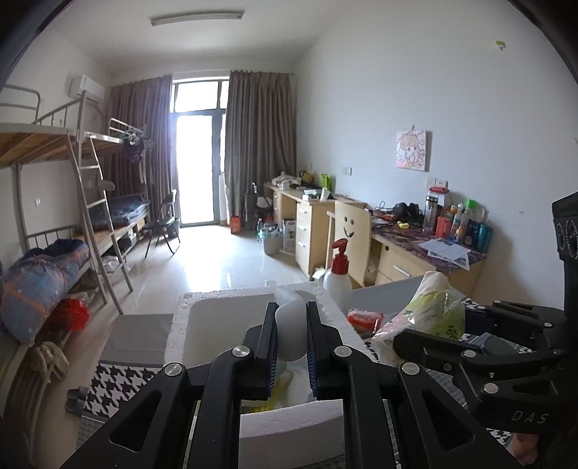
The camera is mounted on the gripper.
Checking point (385, 189) against point (233, 86), the farther from the camera turns out to be point (233, 86).
Checking point (375, 162) against point (458, 318), the farther from the camera turns out to be point (375, 162).
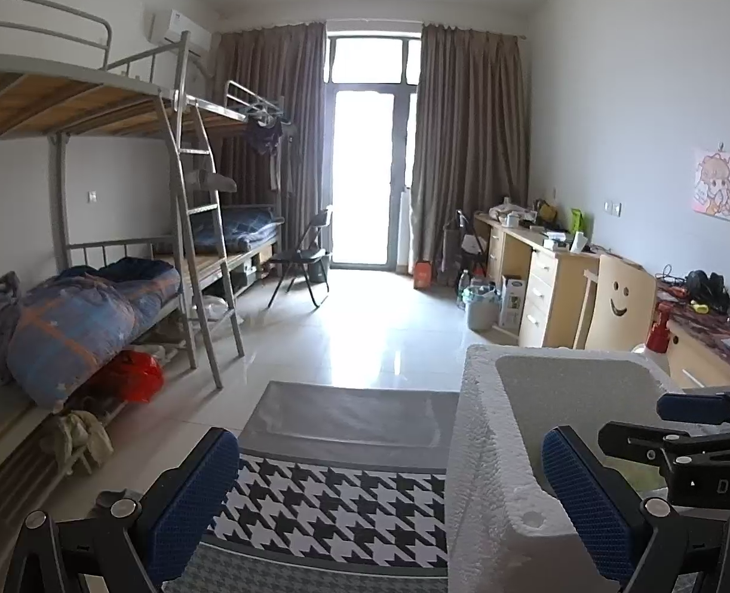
Checking point (475, 489) against point (185, 232), the farther from the camera turns out to be point (185, 232).
Checking point (665, 282) against point (275, 219), the farther from the camera turns out to be point (275, 219).
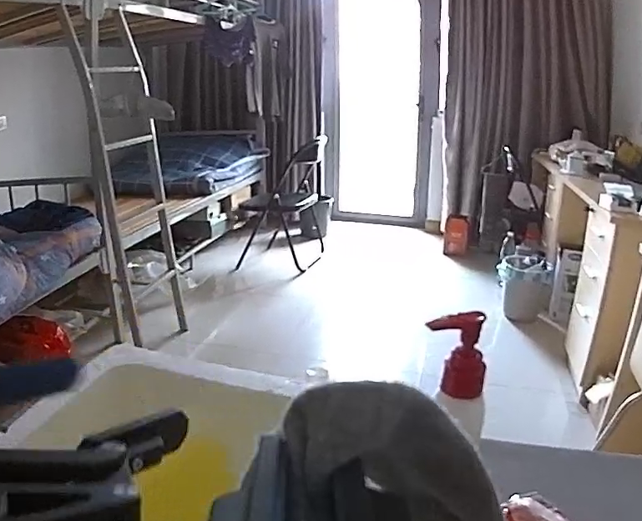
Checking point (184, 177) against point (134, 291), the farther from the camera turns out to be point (184, 177).
Checking point (635, 103) against point (32, 16), the farther from the camera turns out to be point (635, 103).
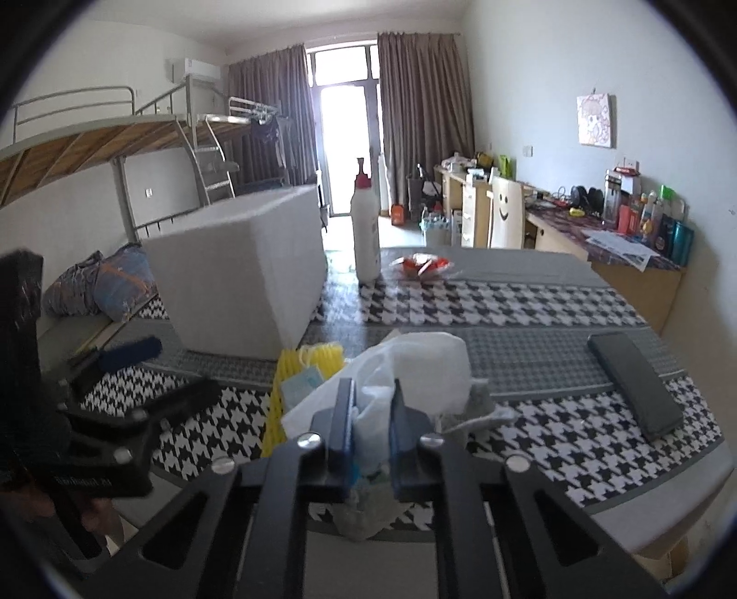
Checking point (291, 119) against point (151, 208), the farther from the camera turns out to be point (291, 119).
Checking point (440, 361) against point (131, 246), the farther from the camera turns out to be point (131, 246).
